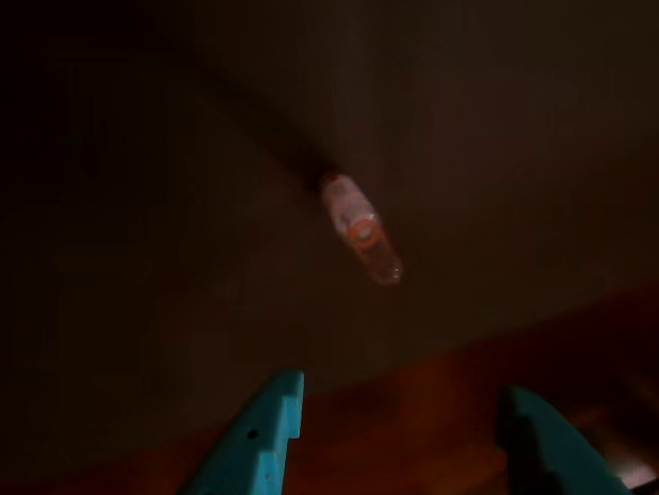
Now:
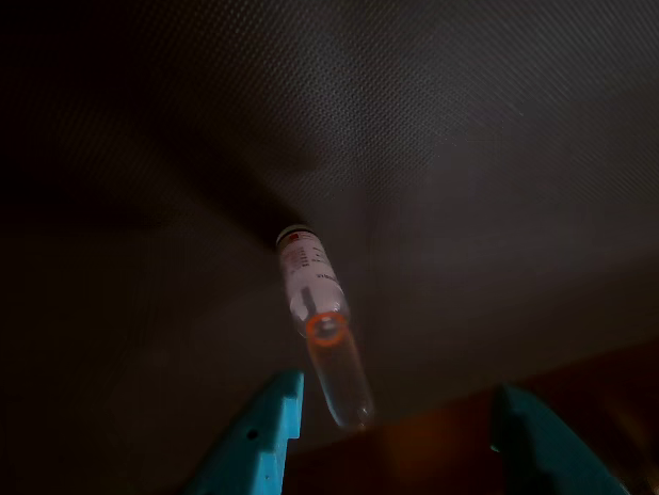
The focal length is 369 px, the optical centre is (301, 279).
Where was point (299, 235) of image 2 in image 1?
moved
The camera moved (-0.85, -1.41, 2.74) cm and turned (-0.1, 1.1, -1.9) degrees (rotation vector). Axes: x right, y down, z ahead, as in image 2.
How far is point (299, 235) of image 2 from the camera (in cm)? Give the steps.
Same point in image 1: it moved, so can't triangulate
Depth ≈ 13.7 cm
